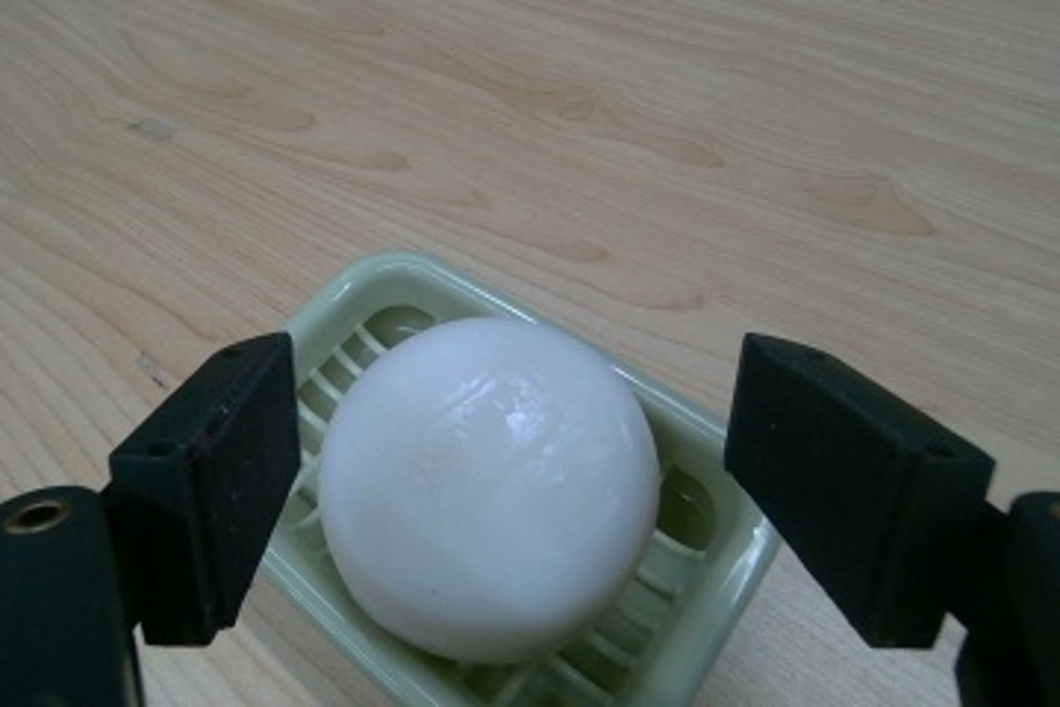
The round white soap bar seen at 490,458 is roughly 6 cm across.
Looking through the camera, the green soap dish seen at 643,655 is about 12 cm away.
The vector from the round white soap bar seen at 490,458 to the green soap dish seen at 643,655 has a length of 5 cm.
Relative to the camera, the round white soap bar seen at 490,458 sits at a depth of 12 cm.
